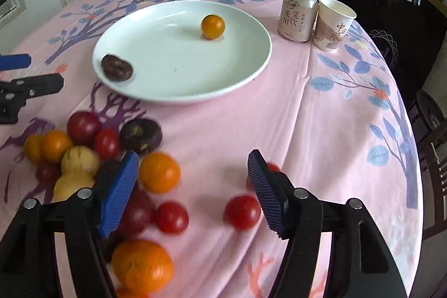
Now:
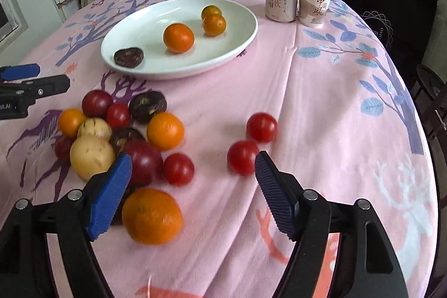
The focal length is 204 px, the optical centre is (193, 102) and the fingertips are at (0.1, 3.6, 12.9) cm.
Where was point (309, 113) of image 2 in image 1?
[315, 160]
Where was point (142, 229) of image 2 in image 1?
[133, 284]
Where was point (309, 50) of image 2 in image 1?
[322, 81]
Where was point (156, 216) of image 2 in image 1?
[147, 272]
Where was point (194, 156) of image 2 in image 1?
[189, 203]
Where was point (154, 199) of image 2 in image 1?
[145, 253]
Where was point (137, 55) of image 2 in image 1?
[130, 70]
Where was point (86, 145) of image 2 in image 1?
[70, 180]
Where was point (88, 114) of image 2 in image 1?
[73, 139]
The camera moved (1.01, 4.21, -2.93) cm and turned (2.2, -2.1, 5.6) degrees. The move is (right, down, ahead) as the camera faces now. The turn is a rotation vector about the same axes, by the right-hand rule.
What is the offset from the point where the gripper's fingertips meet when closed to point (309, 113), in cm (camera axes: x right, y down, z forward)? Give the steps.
Same point in image 1: (315, 160)
Lens distortion: too large to triangulate
Depth by eye ≈ 20.0 cm
Right of the camera ≈ 12.8 cm
Down from the camera ≈ 1.3 cm
From the fingertips = (right, down, depth) - fingertips = (12.8, 1.3, 20.0) - (0.1, 3.6, 12.9) = (12.7, -2.3, 7.1) cm
Is that point where the fingertips would close? no
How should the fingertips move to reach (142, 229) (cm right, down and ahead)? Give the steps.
Same point in image 1: (133, 284)
Lens distortion: too large to triangulate
Depth by eye ≈ 11.8 cm
Right of the camera ≈ -3.5 cm
Down from the camera ≈ 8.8 cm
From the fingertips = (right, down, depth) - fingertips = (-3.5, 8.8, 11.8) - (0.1, 3.6, 12.9) = (-3.6, 5.2, -1.1) cm
Is that point where the fingertips would close? no
